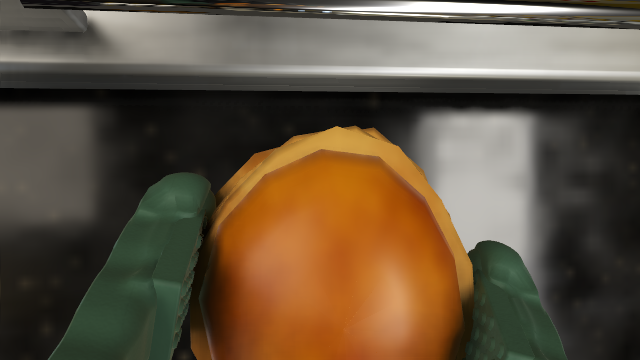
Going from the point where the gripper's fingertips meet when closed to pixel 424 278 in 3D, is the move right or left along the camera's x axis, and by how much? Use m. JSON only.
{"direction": "right", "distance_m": 0.018}

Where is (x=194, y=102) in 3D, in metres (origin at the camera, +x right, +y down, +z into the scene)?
(-0.067, -0.041, 0.280)

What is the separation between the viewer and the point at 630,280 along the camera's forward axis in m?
0.328

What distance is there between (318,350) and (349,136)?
0.046 meters

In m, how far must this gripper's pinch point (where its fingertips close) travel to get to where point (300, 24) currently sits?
0.130

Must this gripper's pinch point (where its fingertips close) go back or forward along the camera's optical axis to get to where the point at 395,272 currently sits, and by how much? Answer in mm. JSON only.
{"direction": "back", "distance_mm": 30}

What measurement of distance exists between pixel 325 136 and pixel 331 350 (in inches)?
1.80

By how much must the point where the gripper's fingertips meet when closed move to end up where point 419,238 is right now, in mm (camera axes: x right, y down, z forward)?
(17, -9, -27)

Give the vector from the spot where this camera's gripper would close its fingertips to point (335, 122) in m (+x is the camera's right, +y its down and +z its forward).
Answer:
(0.005, -0.053, 0.159)

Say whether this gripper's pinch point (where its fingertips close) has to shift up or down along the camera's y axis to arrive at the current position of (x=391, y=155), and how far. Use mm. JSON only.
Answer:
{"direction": "up", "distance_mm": 26}

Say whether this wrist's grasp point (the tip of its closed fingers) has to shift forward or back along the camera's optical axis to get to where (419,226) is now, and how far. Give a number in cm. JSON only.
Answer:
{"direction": "back", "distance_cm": 2.6}

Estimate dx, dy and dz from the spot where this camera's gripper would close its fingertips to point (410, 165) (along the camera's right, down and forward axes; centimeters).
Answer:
(1.7, -2.4, -1.4)

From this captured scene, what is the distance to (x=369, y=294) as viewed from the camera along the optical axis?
10.2 cm

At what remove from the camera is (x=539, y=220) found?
1.038ft

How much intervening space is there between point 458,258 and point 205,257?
2.21 inches

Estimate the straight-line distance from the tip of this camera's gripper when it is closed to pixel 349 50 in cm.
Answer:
12.6

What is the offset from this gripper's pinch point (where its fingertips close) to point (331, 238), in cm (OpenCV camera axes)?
(-0.1, -0.9, -3.1)

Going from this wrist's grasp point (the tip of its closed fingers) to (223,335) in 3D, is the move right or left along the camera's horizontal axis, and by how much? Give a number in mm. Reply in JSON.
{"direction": "left", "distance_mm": 23}

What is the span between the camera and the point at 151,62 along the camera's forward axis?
0.718 feet

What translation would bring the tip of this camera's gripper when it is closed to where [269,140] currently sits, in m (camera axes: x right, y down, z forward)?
(-0.031, -0.042, 0.153)
